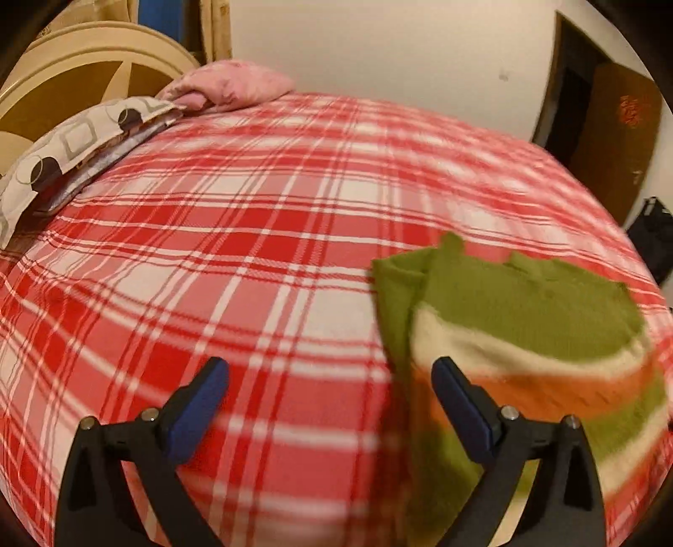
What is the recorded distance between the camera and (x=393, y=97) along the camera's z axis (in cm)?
140.6

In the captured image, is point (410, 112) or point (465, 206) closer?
point (465, 206)

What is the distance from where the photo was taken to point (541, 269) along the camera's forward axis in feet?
0.735

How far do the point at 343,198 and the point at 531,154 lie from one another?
1047mm

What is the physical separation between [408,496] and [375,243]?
196mm

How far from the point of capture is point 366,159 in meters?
0.347

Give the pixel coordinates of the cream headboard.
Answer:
(84, 72)

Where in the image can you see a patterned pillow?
(76, 143)

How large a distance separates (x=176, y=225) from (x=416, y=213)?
259mm

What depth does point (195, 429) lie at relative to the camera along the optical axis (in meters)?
0.073

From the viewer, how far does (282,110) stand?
586 millimetres

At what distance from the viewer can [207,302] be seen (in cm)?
17.0

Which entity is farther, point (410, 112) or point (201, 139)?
point (410, 112)

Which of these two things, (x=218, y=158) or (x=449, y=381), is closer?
(x=449, y=381)

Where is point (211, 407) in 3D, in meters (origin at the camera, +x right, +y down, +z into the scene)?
(-0.048, 0.049, 0.089)

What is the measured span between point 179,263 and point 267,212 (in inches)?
3.96

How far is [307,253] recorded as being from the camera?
0.697 ft

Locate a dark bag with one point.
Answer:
(652,236)

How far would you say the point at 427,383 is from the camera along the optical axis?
0.406 ft

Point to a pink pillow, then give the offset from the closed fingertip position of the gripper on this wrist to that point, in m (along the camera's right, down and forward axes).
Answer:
[227,84], offset (-0.325, -0.684, 0.461)

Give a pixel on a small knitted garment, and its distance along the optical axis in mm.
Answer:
[526,303], 178 mm

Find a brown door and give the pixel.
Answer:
[610, 126]

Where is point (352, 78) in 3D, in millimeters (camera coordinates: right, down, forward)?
(161, -1399, 1310)
